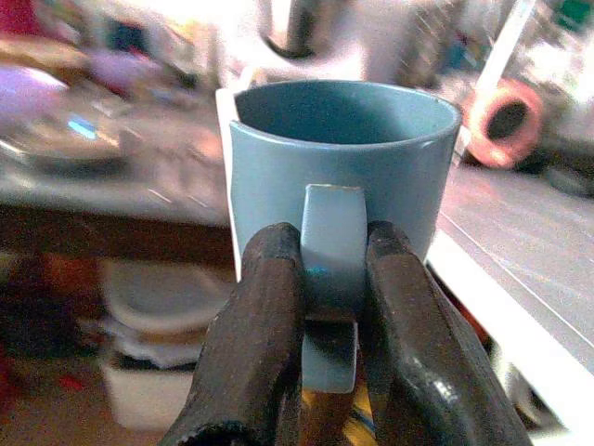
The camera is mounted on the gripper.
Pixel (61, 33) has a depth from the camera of 0.85 meters.
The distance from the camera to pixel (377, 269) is 0.07 meters.
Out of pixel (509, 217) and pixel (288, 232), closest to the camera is pixel (288, 232).
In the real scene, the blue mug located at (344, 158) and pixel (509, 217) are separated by 0.35 meters, point to point.
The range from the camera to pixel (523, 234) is 0.34 meters.
